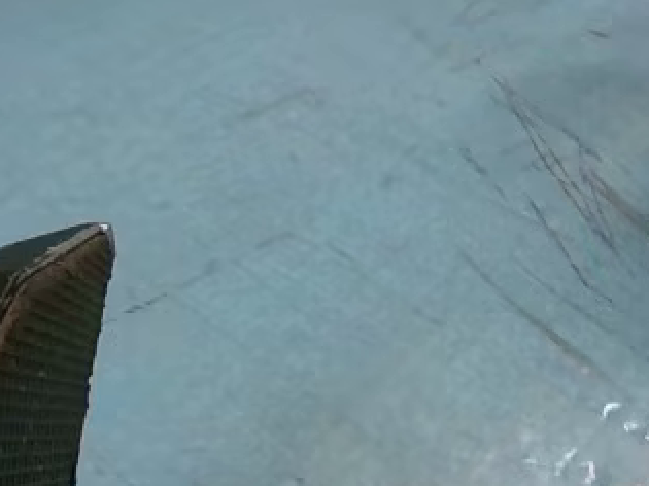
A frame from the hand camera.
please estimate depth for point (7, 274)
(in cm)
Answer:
8.1 centimeters
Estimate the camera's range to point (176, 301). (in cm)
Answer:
19.2 centimeters
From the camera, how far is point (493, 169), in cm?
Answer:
22.4 centimeters
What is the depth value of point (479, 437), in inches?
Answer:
6.4 inches
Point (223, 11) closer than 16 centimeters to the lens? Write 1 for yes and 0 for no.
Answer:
0
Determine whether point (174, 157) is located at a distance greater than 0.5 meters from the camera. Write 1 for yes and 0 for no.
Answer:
0
